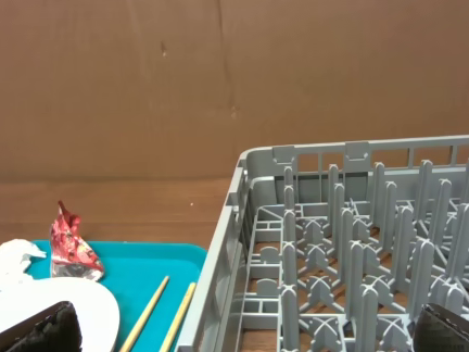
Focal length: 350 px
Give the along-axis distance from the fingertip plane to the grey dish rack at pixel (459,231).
0.201 m forward.

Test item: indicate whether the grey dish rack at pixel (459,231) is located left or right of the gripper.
right

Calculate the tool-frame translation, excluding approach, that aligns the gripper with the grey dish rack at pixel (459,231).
0.191 m right / 0.092 m down.

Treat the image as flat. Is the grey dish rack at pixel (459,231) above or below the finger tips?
Above.

